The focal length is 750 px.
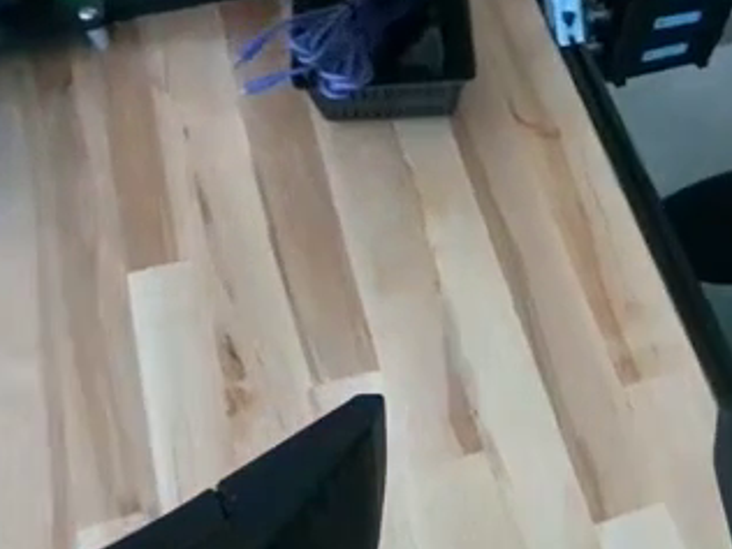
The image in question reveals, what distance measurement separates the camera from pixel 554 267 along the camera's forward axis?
0.46 meters

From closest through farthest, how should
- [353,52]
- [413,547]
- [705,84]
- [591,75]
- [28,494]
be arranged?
[413,547]
[28,494]
[353,52]
[591,75]
[705,84]

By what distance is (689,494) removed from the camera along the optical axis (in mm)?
394

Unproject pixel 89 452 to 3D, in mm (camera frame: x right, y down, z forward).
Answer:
(-151, 99, 438)

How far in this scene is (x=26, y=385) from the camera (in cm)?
45.9

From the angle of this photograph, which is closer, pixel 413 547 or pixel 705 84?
pixel 413 547

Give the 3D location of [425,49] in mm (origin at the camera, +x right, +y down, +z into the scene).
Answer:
(41, -147, 501)

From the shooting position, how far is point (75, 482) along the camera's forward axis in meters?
0.43

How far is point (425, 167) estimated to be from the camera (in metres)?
0.51

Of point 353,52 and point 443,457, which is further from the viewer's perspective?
point 353,52

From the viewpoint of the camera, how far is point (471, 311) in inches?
17.95

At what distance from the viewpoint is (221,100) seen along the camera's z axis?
542 mm

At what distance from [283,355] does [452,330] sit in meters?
0.10

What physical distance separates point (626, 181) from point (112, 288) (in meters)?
0.33

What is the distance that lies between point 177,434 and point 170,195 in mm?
159

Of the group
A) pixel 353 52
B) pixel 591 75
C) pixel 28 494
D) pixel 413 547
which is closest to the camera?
pixel 413 547

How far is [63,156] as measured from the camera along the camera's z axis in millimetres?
531

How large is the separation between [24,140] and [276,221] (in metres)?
0.18

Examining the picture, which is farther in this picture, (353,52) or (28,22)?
(28,22)

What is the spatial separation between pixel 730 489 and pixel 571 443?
0.33 metres

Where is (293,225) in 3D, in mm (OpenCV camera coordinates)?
(-44, -30, 493)

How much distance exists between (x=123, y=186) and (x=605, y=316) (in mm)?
319

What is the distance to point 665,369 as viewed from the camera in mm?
428
